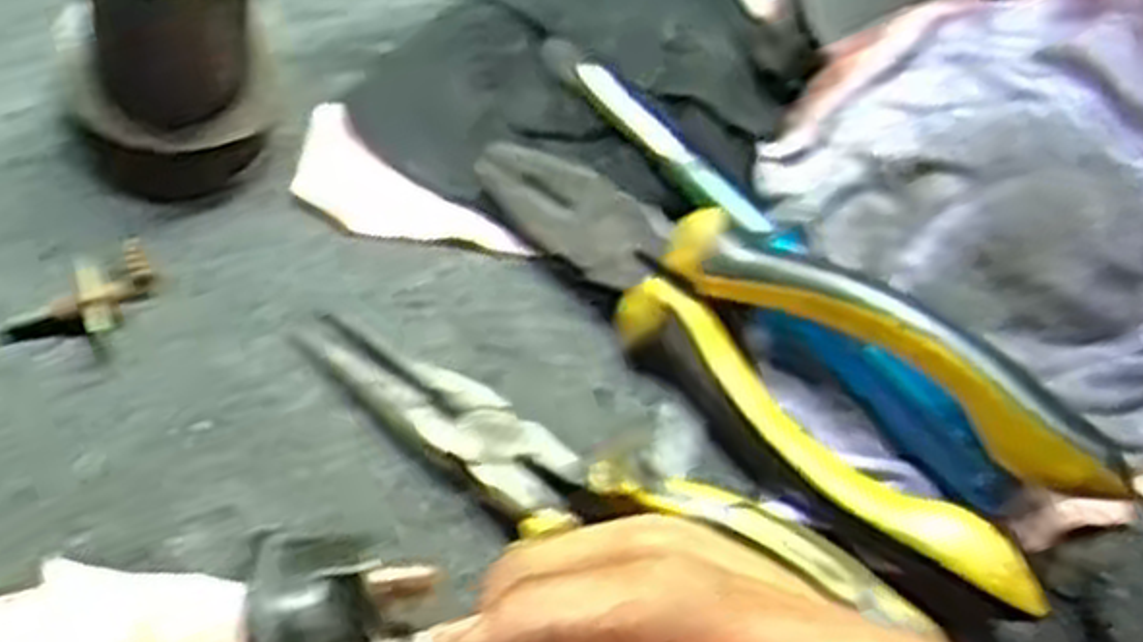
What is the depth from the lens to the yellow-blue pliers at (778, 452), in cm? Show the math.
Edge pixels: (621, 295), (1049, 604)
Physical size across the line of sight ≈ 14.7 cm
Size in the image = √((1049 − 621)² + (604 − 295)²) = 528 px
Focal length ≈ 1510 px
Distance from the camera = focal length × physical size / size in the image = 1510 × 14.7 / 528 = 42.0 cm
